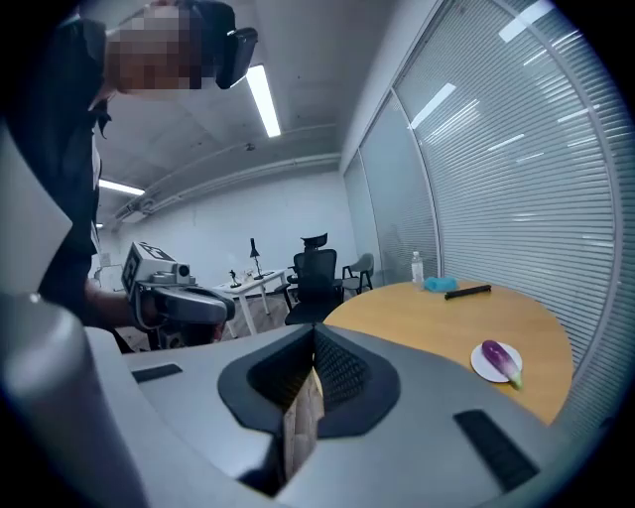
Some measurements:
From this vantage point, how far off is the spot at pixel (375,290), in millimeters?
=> I'd estimate 966 millimeters.
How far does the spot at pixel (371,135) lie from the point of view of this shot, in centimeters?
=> The depth is 150.8 centimeters.
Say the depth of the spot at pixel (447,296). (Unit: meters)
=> Around 0.586 meters.
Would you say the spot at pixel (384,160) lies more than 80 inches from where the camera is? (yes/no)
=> no
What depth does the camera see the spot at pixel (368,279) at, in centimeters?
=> The depth is 193.4 centimeters.
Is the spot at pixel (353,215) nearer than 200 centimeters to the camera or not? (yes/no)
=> no
